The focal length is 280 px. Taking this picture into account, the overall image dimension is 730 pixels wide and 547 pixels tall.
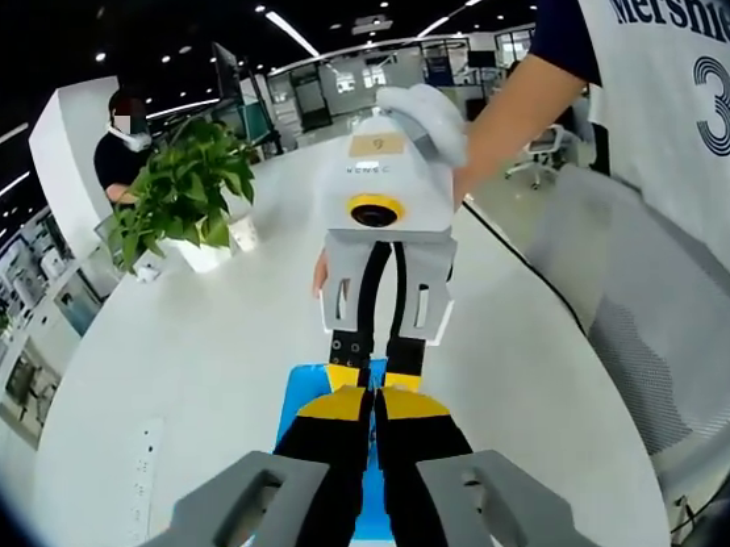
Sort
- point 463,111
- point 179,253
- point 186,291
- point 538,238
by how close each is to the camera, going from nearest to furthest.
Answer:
1. point 538,238
2. point 186,291
3. point 179,253
4. point 463,111

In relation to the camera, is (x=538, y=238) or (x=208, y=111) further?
(x=208, y=111)

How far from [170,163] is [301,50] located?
5.747 meters

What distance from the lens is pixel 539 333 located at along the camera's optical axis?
0.913 feet

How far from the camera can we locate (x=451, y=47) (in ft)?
13.690

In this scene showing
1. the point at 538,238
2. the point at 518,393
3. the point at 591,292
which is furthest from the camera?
the point at 538,238

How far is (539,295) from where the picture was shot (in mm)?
321

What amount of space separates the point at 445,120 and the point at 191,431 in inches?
16.50

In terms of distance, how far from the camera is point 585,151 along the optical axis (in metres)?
2.281

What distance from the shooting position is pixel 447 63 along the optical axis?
4407 millimetres

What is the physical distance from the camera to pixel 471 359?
284 millimetres

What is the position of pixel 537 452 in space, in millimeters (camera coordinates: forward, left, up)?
(179, -156, -167)

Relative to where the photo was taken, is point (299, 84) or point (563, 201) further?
point (299, 84)

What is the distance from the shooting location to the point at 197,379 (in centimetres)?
34.1

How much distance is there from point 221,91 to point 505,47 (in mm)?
5659

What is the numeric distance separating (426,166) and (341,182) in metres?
0.041

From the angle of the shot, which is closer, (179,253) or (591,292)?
(591,292)

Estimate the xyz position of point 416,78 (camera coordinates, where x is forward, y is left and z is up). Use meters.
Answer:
(4.682, -1.054, 4.060)

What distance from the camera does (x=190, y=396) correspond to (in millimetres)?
317

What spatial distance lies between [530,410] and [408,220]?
0.231 meters

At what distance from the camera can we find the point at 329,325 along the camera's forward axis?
0.569 feet

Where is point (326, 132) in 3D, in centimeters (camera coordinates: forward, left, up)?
(511.1, 79.1, 287.3)
